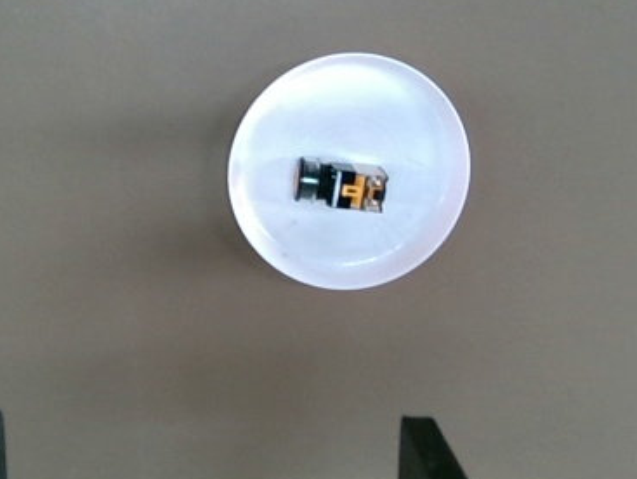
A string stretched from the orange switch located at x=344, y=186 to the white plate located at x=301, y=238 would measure 6.5 centimeters.
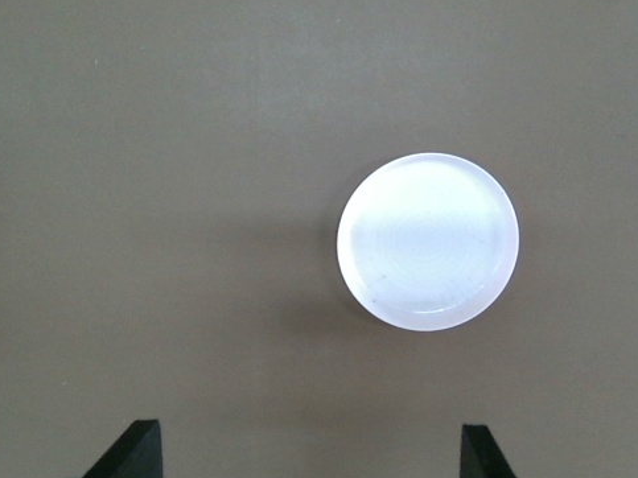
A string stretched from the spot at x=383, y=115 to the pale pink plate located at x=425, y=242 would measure 13.6 centimeters.
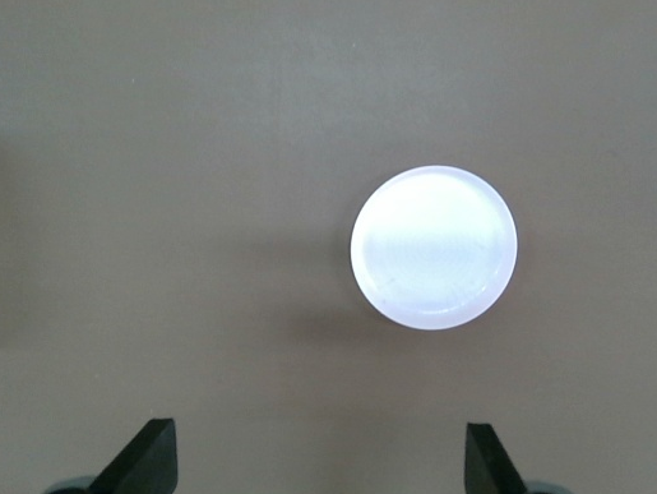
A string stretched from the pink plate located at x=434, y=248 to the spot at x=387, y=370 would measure 16.0 centimeters.
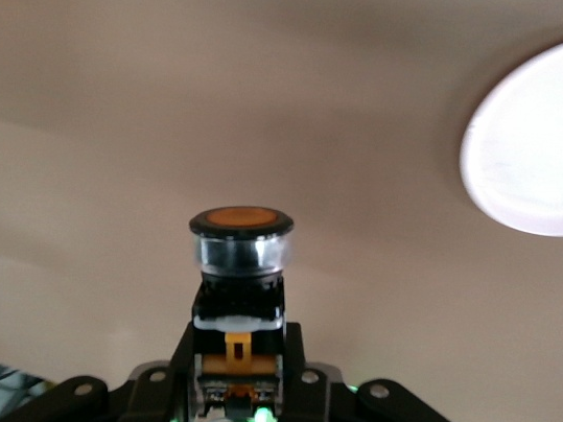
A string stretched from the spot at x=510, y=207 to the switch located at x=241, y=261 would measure 35.6 centimeters.
